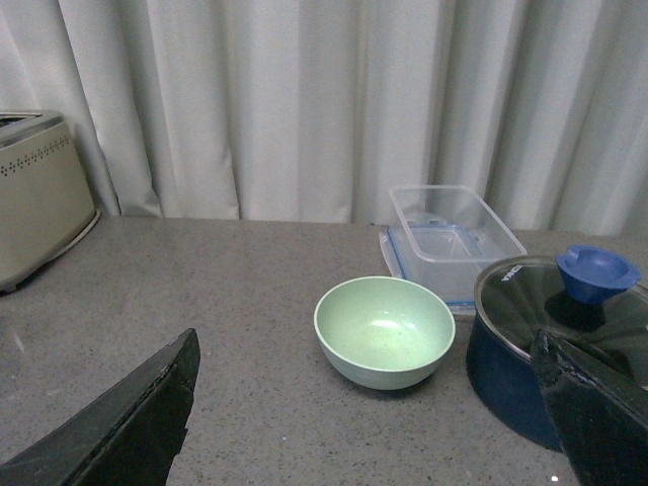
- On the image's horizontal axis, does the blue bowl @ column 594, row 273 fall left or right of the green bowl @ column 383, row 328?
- right
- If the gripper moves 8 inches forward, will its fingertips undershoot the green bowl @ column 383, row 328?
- yep
